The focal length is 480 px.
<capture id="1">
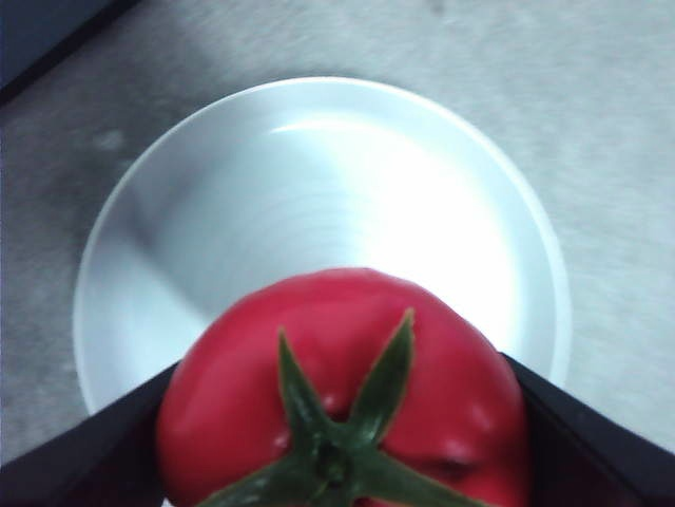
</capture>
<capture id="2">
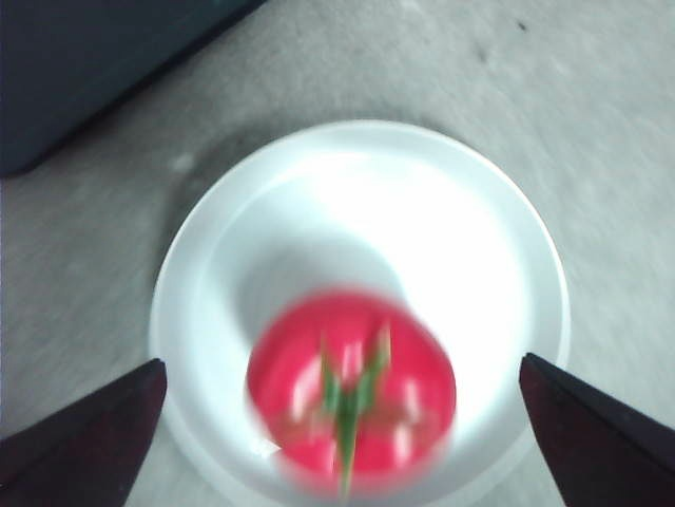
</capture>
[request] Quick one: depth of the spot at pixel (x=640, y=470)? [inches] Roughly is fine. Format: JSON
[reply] {"answer_in": 3}
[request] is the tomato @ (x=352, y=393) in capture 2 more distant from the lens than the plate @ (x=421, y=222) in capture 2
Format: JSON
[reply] {"answer": false}
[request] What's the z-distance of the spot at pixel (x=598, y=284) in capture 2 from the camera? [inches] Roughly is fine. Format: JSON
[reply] {"answer_in": 10}
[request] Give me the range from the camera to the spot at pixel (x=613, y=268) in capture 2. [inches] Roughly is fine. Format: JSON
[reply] {"answer_in": 10}
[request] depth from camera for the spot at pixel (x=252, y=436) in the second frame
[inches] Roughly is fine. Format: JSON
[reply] {"answer_in": 9}
